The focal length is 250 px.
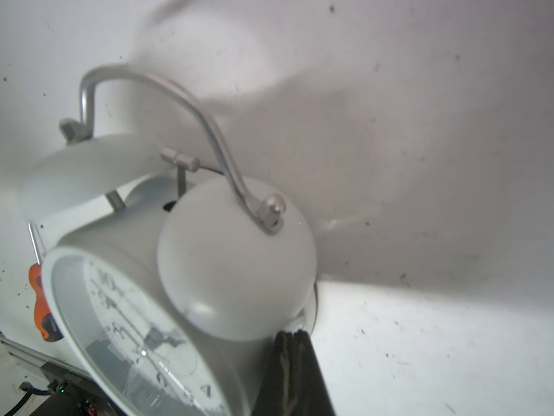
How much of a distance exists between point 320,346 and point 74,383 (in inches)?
15.95

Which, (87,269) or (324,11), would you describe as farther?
(87,269)

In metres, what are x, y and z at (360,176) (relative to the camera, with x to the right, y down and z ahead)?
(0.030, -0.011, 0.088)

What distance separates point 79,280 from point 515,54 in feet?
0.544

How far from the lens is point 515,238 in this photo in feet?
0.247

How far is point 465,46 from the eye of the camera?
0.206 ft

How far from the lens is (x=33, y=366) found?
0.476 metres

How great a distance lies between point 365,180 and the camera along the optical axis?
88 mm

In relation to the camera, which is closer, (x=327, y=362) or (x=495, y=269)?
(x=495, y=269)

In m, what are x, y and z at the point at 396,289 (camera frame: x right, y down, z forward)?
(0.049, 0.031, 0.101)

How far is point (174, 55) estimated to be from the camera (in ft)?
0.327

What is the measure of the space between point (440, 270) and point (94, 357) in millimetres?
155

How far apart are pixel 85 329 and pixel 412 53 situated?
16.5 centimetres

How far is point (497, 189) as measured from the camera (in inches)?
2.84

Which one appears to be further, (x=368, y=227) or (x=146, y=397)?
(x=146, y=397)

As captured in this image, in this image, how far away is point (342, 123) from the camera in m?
0.083

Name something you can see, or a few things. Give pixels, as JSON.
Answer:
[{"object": "alarm", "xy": [178, 289]}]

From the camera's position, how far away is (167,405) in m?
0.123
